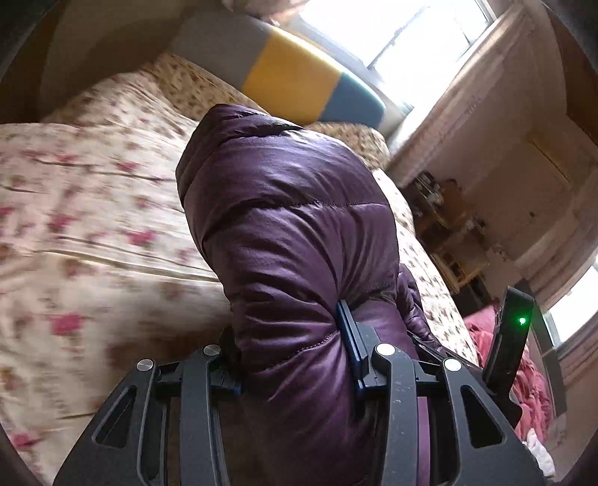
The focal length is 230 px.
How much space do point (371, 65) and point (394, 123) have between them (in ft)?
1.499

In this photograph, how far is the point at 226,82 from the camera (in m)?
0.695

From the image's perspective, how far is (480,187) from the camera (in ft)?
6.901

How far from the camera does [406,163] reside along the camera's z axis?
1.396m

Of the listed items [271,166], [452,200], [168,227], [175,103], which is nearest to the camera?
[271,166]

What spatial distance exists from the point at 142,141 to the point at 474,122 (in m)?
2.453

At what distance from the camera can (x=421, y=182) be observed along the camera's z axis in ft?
5.482

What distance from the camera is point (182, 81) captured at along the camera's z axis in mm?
606

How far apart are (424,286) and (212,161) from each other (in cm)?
55.5

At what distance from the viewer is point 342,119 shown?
1.011 meters

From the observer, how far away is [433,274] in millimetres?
612

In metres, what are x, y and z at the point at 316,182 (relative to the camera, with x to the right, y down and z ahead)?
(0.009, -0.033, 0.109)

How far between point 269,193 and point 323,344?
67 millimetres

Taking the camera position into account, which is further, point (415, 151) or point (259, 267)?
point (415, 151)

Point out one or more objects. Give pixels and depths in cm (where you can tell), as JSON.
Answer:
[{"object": "floral bed quilt", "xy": [82, 232]}, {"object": "striped headboard", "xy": [295, 78], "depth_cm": 78.5}, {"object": "purple puffer jacket", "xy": [292, 239], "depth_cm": 9.5}]

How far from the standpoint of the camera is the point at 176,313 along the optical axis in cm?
16.8

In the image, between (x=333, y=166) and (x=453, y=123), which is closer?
(x=333, y=166)

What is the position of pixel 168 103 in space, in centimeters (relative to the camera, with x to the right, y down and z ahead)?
(-45.2, -50.6, 57.7)
